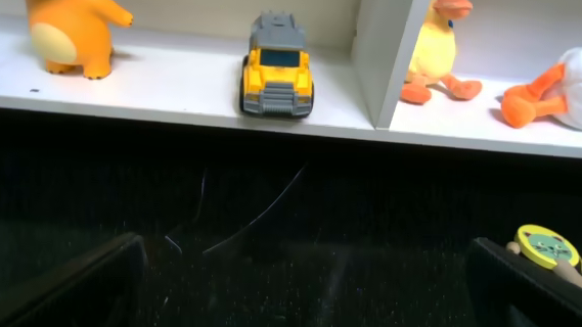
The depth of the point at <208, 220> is 0.313 meters.
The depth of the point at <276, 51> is 0.257 meters.
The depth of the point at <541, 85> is 0.327 meters.
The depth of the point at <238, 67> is 0.369 meters.
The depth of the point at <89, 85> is 0.305 meters.
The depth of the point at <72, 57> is 0.292 meters.
